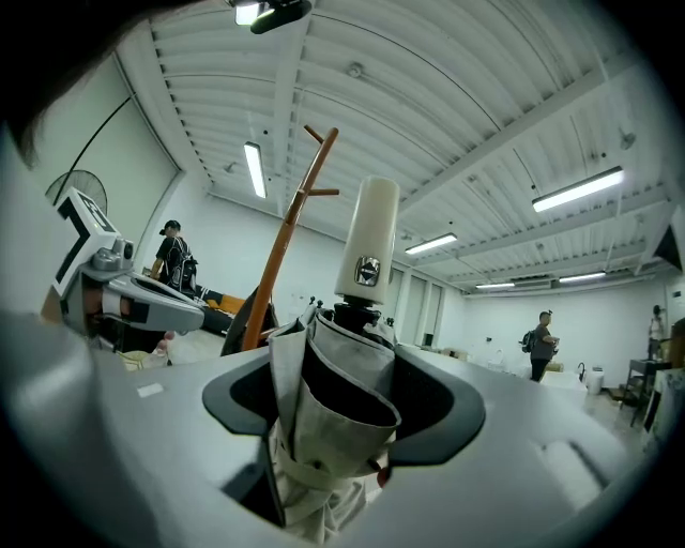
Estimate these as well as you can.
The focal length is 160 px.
Estimate the real-world distance between the spot at x=219, y=285 and the badge at pixel x=366, y=271. I get 3.78 metres.
Am I right that the spot at x=254, y=310 is closer to the camera than the badge at pixel x=366, y=271, or not? Return a boolean. False
How far back from the lens is the spot at x=219, y=285? I'd say 2.86 metres.
What's the z-distance of the spot at x=465, y=197 from the camera? Depth: 1.76 metres.
Farther one, the spot at x=408, y=272 or the spot at x=286, y=192? I think the spot at x=408, y=272.
